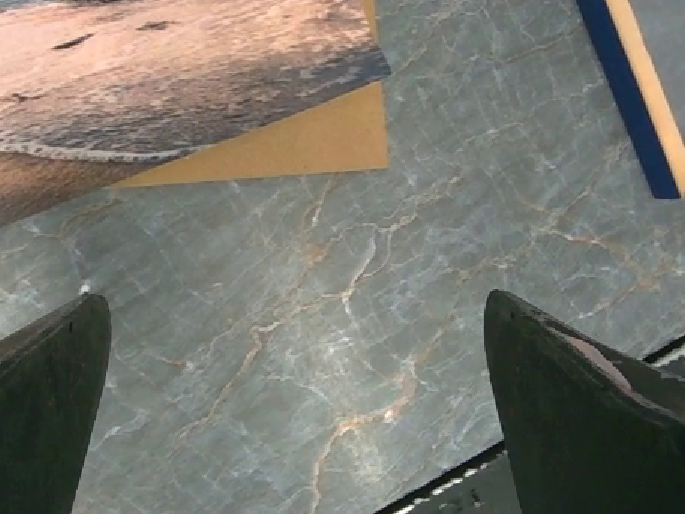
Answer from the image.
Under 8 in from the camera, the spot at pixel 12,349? yes
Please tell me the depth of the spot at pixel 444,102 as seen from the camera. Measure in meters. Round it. Depth: 0.34 m.
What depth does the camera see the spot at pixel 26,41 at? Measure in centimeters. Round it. I'd estimate 26 cm.
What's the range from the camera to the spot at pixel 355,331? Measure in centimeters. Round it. Close to 33 cm.
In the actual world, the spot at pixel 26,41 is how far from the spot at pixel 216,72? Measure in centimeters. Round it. Straight line: 8 cm.
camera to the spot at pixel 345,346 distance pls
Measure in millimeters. Looks like 324 mm.
